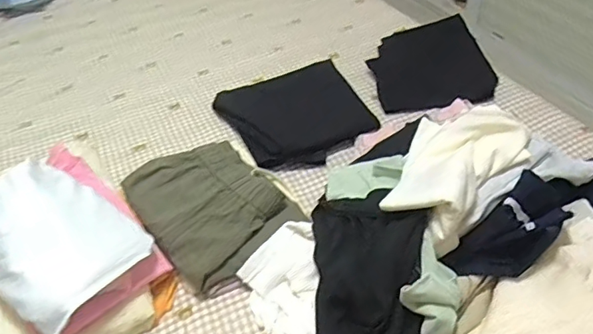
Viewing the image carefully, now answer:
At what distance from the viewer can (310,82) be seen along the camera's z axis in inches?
43.44

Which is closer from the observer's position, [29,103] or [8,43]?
[29,103]

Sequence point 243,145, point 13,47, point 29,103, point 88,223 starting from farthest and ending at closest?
1. point 13,47
2. point 29,103
3. point 243,145
4. point 88,223

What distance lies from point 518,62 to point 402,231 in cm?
153.1

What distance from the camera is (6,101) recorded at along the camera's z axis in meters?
1.19

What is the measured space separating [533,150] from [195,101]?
2.300ft

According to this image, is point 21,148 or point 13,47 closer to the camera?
point 21,148

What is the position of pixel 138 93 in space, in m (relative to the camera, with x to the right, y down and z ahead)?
(-0.362, -0.168, 1.182)

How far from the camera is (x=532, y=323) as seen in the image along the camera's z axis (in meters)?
0.60

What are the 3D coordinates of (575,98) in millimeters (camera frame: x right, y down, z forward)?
(946, -231, 1750)

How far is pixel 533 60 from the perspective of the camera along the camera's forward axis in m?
1.90

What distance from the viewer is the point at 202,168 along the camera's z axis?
0.88 metres

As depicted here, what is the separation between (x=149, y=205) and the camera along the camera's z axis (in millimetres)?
855

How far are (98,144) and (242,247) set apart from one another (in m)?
0.44

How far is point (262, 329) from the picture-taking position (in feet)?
2.32

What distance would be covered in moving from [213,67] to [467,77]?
0.59 meters

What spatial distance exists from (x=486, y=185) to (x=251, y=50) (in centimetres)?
75.8

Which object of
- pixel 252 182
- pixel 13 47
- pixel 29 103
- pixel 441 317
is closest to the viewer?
pixel 441 317

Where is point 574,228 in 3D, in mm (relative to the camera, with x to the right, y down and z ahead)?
(389, 86, 723)

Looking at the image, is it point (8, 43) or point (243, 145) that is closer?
point (243, 145)

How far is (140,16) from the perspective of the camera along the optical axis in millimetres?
1479

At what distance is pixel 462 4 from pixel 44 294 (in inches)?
89.30

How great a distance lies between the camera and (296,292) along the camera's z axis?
2.428 feet
